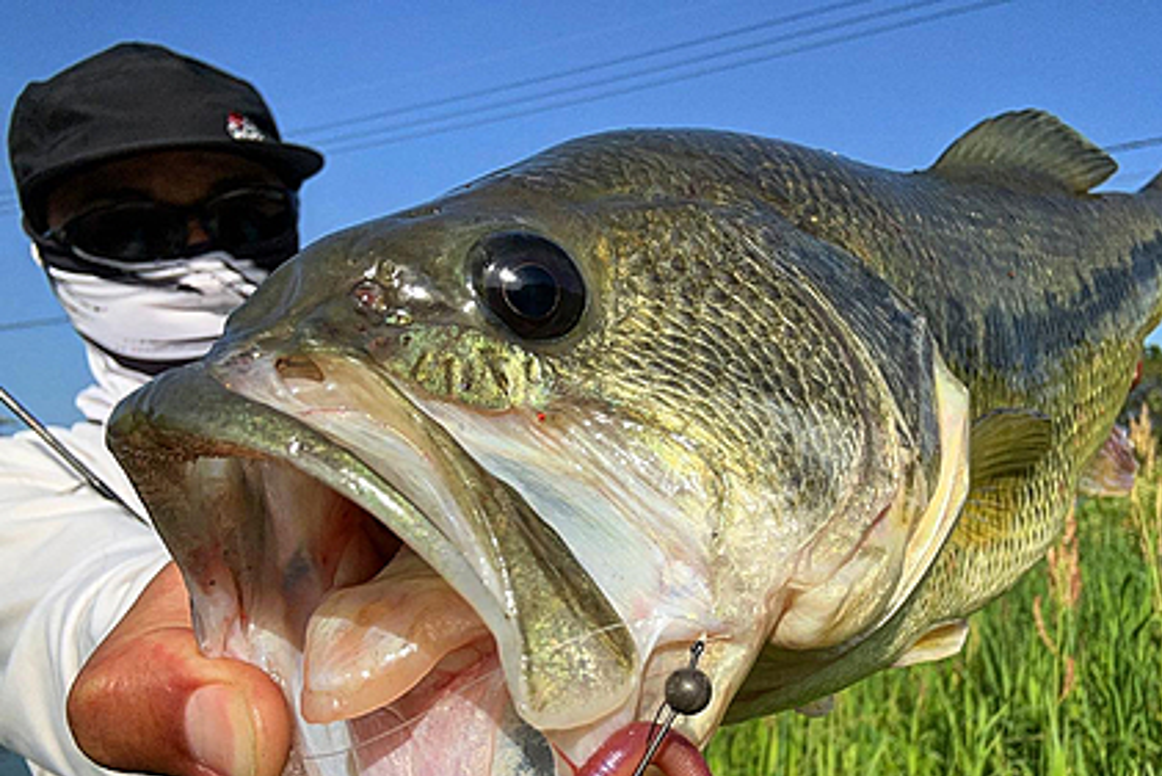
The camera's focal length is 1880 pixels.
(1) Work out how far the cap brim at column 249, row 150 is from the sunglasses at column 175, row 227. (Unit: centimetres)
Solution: 6 cm
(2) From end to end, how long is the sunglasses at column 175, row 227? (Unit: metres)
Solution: 0.13 m
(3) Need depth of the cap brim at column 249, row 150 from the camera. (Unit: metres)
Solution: 0.99 m
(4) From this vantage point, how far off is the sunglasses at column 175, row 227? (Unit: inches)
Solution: 39 in
